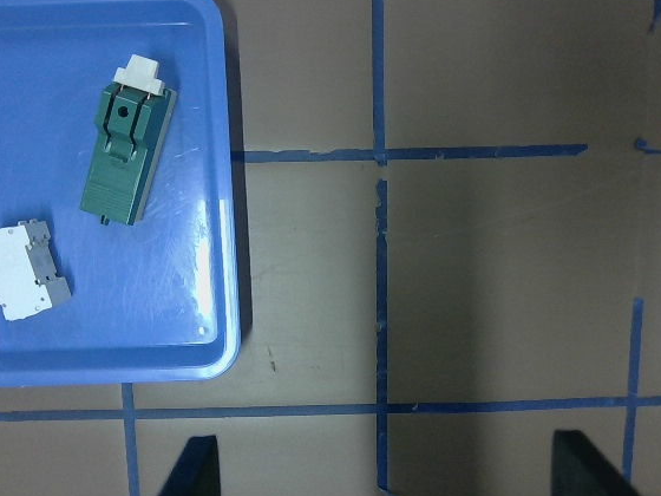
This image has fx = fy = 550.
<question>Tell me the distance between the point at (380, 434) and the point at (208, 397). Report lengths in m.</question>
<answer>0.168 m</answer>
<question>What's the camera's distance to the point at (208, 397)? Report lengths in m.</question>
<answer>0.520 m</answer>
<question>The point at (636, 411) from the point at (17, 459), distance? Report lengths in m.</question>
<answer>0.600 m</answer>
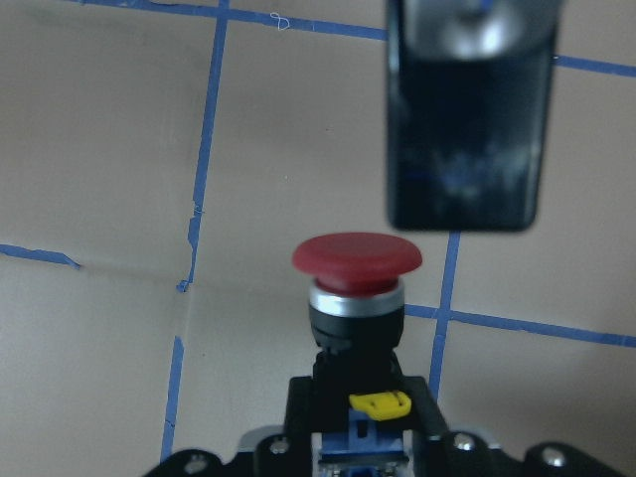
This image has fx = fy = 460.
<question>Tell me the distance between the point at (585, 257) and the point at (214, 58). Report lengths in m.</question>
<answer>0.386 m</answer>
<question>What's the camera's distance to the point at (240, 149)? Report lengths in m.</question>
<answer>0.423 m</answer>
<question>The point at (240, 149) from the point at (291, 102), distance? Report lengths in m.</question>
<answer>0.063 m</answer>
